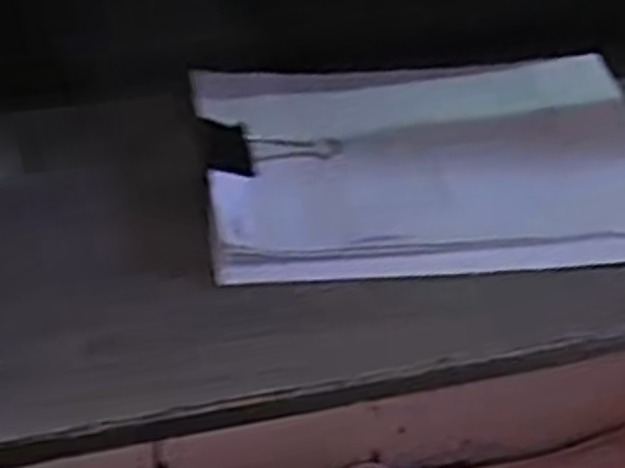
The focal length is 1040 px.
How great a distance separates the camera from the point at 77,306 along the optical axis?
44.7cm

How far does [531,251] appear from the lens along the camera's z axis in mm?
459

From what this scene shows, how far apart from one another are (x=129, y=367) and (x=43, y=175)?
0.346ft

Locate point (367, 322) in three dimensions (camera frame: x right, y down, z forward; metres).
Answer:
(0.024, 0.039, 0.452)

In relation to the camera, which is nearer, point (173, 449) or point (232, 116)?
point (232, 116)

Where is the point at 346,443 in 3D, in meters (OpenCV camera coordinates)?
(0.022, 0.139, 0.678)

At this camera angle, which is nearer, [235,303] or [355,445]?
[235,303]

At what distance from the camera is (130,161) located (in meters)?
0.49

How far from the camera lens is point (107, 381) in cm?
43.3

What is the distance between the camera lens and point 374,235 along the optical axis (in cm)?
44.9

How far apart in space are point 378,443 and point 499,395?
0.301 ft

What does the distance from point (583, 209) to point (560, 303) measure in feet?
0.17

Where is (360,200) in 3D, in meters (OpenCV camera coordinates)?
(0.021, -0.015, 0.467)

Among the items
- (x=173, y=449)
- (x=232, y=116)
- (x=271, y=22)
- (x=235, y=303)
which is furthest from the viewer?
(x=173, y=449)

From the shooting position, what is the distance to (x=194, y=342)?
446 millimetres

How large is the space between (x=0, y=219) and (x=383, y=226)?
6.67 inches

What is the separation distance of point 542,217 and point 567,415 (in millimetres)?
276

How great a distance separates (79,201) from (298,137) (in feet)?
0.35

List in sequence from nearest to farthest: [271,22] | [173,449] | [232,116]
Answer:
1. [232,116]
2. [271,22]
3. [173,449]

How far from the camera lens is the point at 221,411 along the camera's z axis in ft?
1.31

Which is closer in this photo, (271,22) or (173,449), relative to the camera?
(271,22)

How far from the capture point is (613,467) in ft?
2.26

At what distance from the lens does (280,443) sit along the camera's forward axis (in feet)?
2.18
